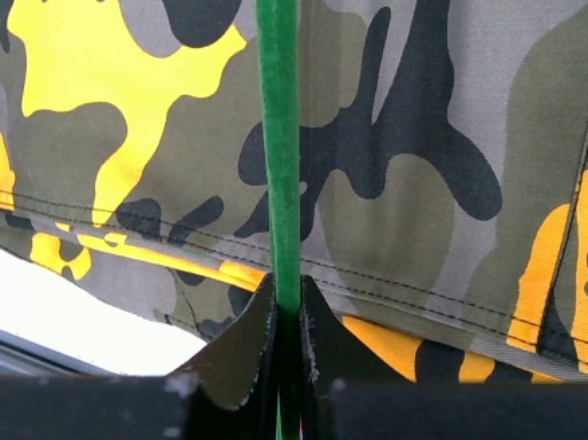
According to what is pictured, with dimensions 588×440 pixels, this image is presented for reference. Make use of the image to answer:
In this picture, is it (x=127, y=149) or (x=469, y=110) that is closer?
(x=469, y=110)

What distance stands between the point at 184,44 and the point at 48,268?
0.14 meters

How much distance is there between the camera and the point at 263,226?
0.22m

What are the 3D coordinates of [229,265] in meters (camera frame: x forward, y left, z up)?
(0.209, 0.025, -0.018)

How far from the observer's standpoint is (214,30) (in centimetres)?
23.4

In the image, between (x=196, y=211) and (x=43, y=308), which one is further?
(x=43, y=308)

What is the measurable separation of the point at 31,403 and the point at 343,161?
18.5cm

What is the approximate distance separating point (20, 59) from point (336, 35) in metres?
0.17

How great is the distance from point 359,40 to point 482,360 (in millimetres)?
130

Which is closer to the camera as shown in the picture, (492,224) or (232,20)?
(492,224)

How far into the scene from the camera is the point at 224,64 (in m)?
0.23

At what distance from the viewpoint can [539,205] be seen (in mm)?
175

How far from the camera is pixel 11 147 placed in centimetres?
27.6

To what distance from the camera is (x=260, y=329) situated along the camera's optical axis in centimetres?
10.4

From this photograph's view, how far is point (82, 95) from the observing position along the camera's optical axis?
25.7cm

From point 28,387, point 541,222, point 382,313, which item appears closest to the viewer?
point 28,387

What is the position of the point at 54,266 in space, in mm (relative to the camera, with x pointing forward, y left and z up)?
(276, 126, -25)

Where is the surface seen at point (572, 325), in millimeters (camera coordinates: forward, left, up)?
(164, -89, -34)

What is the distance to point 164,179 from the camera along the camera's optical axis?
0.24 meters

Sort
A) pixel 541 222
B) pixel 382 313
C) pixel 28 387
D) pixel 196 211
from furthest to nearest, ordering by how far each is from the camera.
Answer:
pixel 196 211 > pixel 382 313 > pixel 541 222 > pixel 28 387

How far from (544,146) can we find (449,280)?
0.185ft

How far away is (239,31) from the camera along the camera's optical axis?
230mm

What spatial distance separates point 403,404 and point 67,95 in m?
0.27
